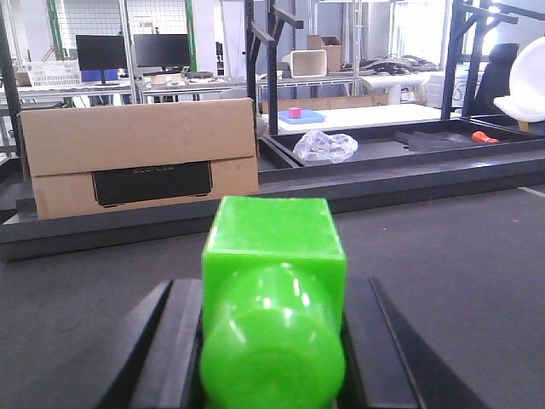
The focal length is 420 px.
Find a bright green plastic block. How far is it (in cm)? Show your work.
Location: (275, 260)
Edges: (204, 302), (342, 304)
Span in pixels = √((342 - 204)² + (304 - 302)²) = 138 px
Physical span ≈ 3.0 cm
Distance = focal length · physical span / span in pixels = 420 · 3.0 / 138 = 9.1 cm
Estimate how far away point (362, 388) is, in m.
0.073
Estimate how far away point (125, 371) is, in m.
0.076
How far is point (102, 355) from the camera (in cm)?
8.0
